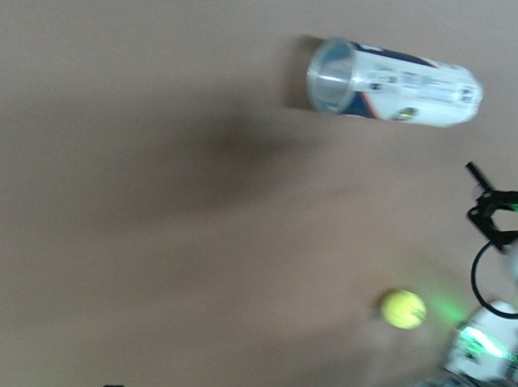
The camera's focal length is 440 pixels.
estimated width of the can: 69 mm
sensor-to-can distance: 454 mm
